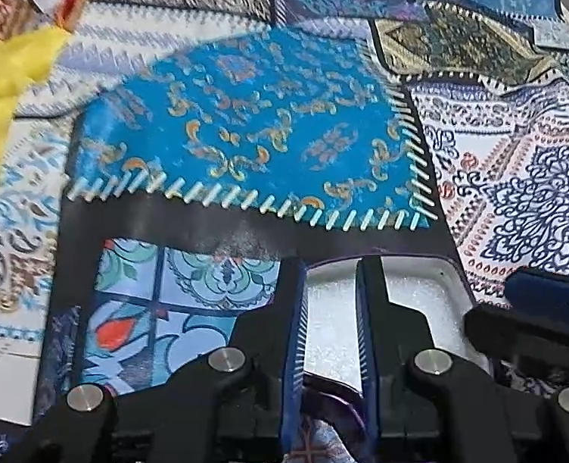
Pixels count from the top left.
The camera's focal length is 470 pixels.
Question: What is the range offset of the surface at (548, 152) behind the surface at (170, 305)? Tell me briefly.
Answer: The surface at (548, 152) is 0.079 m farther back.

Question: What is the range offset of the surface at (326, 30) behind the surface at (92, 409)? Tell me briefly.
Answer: The surface at (326, 30) is 0.372 m farther back.

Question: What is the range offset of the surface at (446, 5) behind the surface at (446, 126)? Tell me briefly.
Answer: The surface at (446, 5) is 0.167 m farther back.

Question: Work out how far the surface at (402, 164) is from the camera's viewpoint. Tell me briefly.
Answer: 0.293 m or so.

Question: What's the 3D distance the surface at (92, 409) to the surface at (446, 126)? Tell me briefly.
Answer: Estimated: 0.319 m.

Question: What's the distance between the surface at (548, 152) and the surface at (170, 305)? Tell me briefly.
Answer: About 0.269 m.

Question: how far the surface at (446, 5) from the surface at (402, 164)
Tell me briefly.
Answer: Somewhere around 0.330 m.

